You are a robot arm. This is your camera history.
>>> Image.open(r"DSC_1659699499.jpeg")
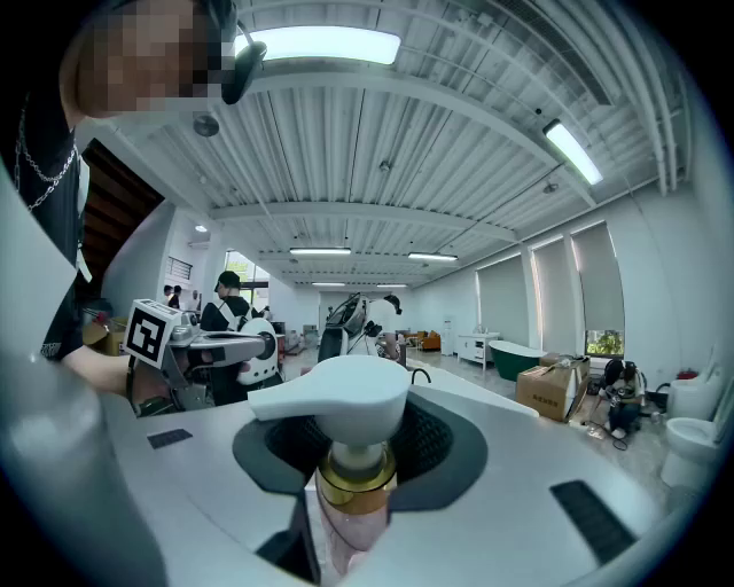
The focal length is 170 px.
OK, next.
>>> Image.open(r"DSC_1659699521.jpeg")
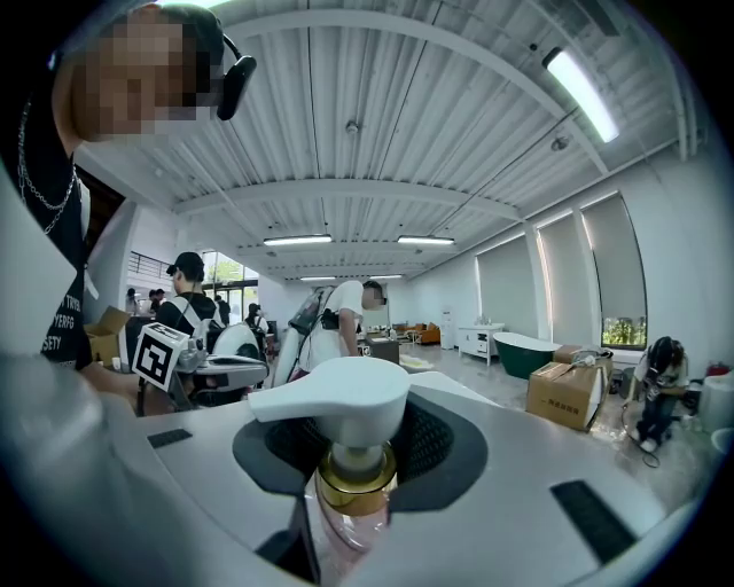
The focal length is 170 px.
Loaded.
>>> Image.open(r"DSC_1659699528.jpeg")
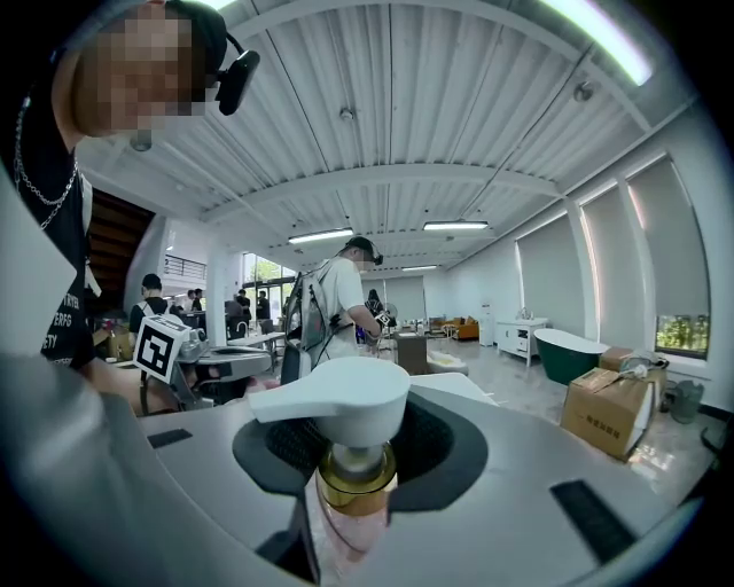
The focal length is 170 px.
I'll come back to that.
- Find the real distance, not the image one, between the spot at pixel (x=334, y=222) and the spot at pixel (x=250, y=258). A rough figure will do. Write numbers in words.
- three hundred forty-three centimetres
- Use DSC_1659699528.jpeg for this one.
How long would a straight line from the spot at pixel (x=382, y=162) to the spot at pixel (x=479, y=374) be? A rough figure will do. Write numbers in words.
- three hundred forty-two centimetres
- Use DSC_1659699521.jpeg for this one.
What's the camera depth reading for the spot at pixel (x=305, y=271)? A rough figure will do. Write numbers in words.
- four hundred sixty-eight centimetres
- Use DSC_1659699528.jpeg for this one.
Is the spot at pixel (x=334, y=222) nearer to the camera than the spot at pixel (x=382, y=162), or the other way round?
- the spot at pixel (x=382, y=162)
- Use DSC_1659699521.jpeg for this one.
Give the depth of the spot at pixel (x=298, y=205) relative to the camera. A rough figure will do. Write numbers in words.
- two hundred twenty-nine centimetres
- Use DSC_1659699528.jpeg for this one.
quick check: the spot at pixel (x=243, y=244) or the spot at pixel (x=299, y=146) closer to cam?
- the spot at pixel (x=299, y=146)
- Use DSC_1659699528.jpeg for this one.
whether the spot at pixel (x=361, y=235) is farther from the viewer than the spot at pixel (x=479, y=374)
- yes
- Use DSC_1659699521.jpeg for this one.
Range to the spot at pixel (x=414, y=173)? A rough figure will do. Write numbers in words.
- one hundred eighty-one centimetres
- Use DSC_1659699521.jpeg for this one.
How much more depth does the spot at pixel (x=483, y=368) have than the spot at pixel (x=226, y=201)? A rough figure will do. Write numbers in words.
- one hundred twenty-eight centimetres
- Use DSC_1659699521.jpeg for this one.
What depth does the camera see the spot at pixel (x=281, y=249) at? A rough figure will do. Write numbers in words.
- three hundred fifty-one centimetres
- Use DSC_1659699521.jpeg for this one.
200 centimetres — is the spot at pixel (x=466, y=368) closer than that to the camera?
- no
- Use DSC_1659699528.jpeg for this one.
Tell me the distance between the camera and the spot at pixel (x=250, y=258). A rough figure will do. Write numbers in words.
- four hundred seventy-two centimetres
